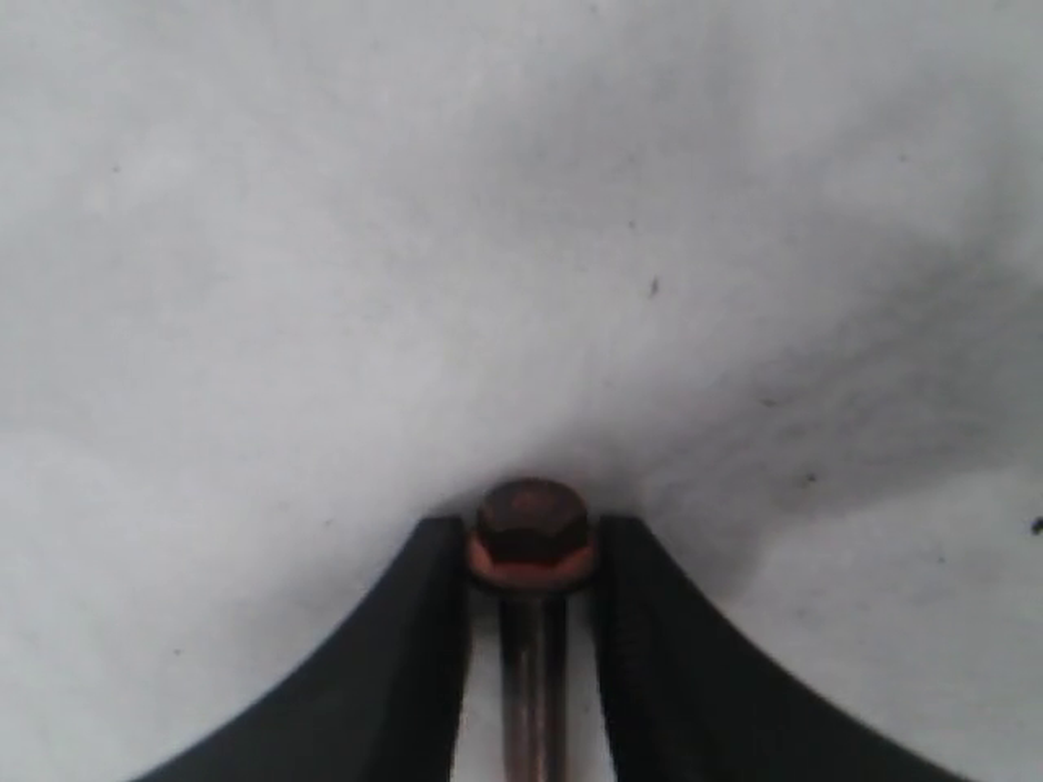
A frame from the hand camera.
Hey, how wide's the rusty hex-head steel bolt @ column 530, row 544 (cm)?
1.7 cm
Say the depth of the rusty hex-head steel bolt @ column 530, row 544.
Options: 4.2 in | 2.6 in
4.2 in
